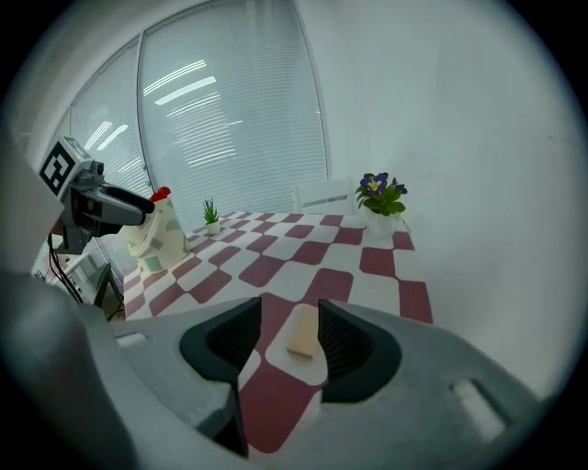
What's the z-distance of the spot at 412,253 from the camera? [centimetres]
about 23.1 centimetres

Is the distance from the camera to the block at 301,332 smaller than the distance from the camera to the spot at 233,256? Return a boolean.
true

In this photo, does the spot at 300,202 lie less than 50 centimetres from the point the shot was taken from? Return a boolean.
false

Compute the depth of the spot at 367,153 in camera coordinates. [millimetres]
about 719 millimetres

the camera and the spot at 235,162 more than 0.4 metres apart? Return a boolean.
true

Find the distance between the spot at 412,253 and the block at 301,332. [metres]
about 0.263 metres

